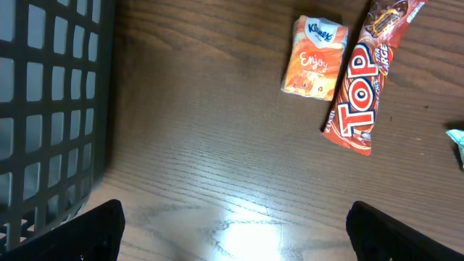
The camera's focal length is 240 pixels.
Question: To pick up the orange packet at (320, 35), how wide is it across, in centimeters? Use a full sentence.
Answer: A grasp on the orange packet at (320, 35) requires a jaw opening of about 5.0 centimeters.

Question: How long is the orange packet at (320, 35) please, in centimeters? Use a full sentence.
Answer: Lengthwise, the orange packet at (320, 35) comes in at around 7.6 centimeters.

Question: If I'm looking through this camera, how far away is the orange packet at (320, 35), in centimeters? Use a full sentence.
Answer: Relative to the camera, the orange packet at (320, 35) sits at a depth of 22.3 centimeters.

